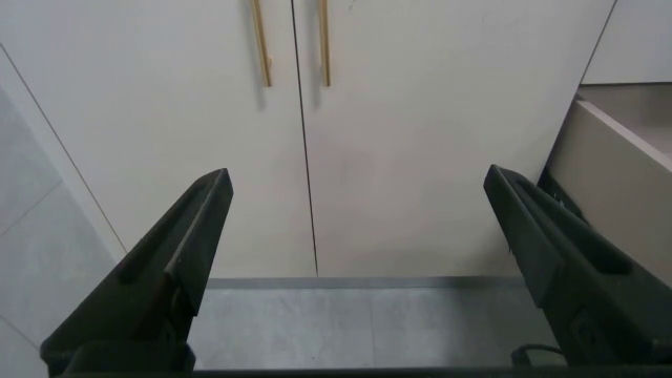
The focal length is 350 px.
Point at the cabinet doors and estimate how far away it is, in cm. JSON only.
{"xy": [421, 158], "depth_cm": 57.6}
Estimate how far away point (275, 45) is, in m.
0.458
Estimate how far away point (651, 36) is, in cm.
45.8
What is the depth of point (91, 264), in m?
0.659
